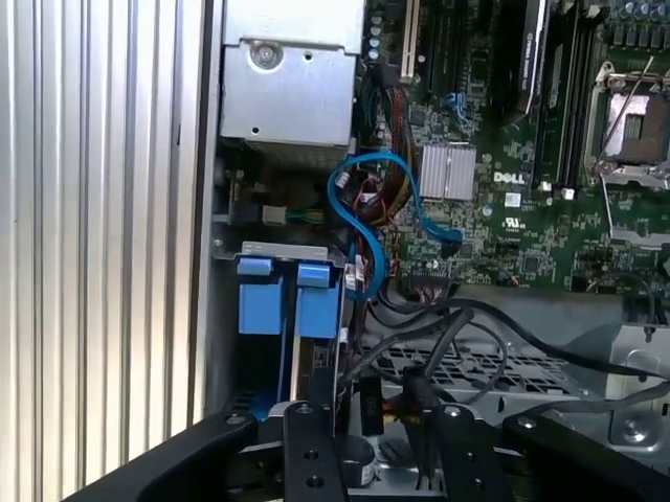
[request] How far do you reckon the spot at (649,432) is from the spot at (155,224)?
Options: 115.3cm | 41.5cm | 69.2cm
[reply] 41.5cm
[request] Please report the distance between the lens and the spot at (446,244).
Options: 18.4cm | 35.1cm | 67.0cm
[reply] 35.1cm
[request] I need to know which is nearer the camera, the spot at (239,433) or the spot at (342,245).
Options: the spot at (342,245) | the spot at (239,433)
[reply] the spot at (239,433)
[request] For the spot at (649,432) and the spot at (155,224), which is farther from the camera?
Options: the spot at (649,432) | the spot at (155,224)
[reply] the spot at (155,224)
